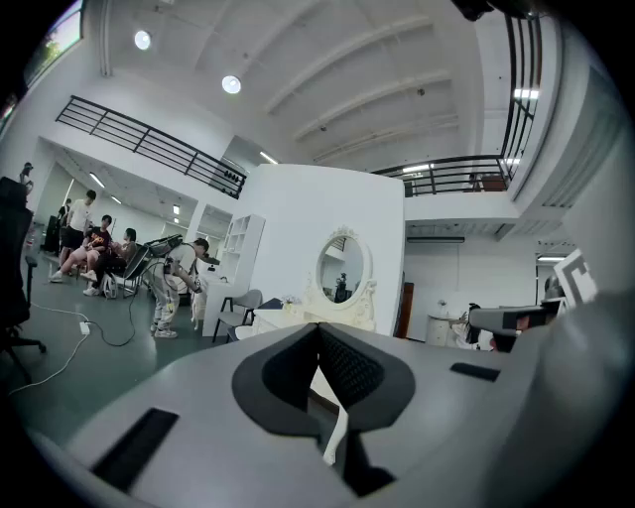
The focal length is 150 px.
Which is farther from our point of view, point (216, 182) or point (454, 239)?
point (216, 182)

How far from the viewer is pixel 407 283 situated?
85.67 inches

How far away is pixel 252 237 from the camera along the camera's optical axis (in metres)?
2.224

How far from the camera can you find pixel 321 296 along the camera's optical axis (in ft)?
4.136

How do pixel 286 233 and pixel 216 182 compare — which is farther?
pixel 216 182

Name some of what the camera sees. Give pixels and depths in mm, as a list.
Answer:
- table (299, 318): 1184 mm

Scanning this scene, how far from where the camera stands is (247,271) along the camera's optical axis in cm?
216.0

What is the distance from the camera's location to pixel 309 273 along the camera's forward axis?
4.645ft

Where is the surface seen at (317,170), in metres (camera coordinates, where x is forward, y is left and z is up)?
(1.868, -0.016, 1.105)

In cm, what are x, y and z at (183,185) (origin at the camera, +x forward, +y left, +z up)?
(277.1, 323.6, 164.7)

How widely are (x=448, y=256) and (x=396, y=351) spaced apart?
12.490ft

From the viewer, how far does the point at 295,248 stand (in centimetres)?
170.4

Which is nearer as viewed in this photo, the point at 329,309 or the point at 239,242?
the point at 329,309

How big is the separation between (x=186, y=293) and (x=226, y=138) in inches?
175.87

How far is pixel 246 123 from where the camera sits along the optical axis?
380.4 centimetres

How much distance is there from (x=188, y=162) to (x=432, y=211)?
5.580 metres

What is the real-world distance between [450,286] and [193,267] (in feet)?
17.650

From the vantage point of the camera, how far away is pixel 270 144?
14.867ft
